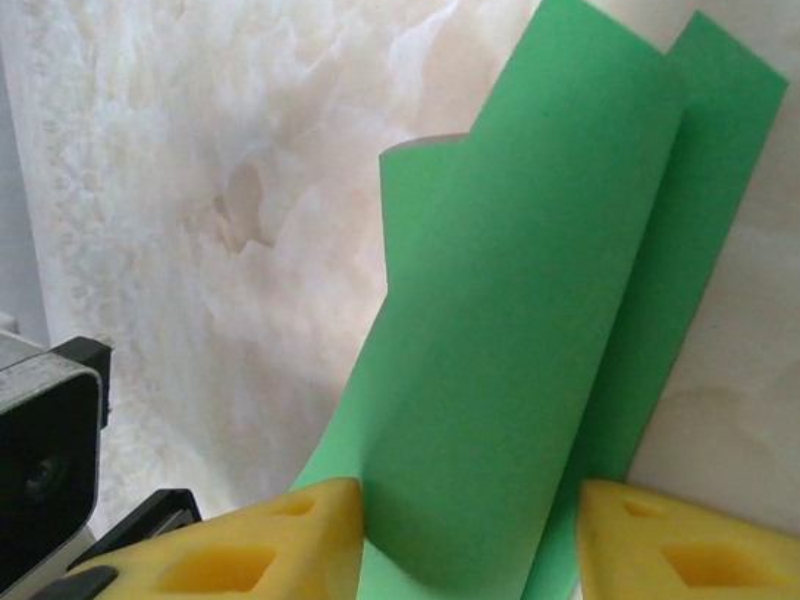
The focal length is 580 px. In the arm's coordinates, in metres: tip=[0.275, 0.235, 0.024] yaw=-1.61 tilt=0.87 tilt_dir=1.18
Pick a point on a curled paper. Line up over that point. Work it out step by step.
Curled paper: at (543, 311)
Spot straight below the gripper: (473, 507)
Offset right in the image ≈ 0.013 m
Offset up in the image ≈ 0.035 m
Image right, in the arm's axes = (cos(yaw), sin(yaw)) = (cos(-1.61), sin(-1.61)) = (-0.039, -0.999)
Image up, in the arm's axes = (-sin(yaw), cos(yaw)) = (0.999, -0.039)
Move = offset right × image right + offset up × image up = 0.013 × (-0.039, -0.999) + 0.035 × (0.999, -0.039) = (0.034, -0.014) m
Target = tip + move = (0.275, 0.235) + (0.034, -0.014) = (0.309, 0.221) m
Length of the move = √(0.034² + (-0.014)²) = 0.037 m
Lined up before the move (within 0.02 m)? 0.037 ≥ 0.02, so no
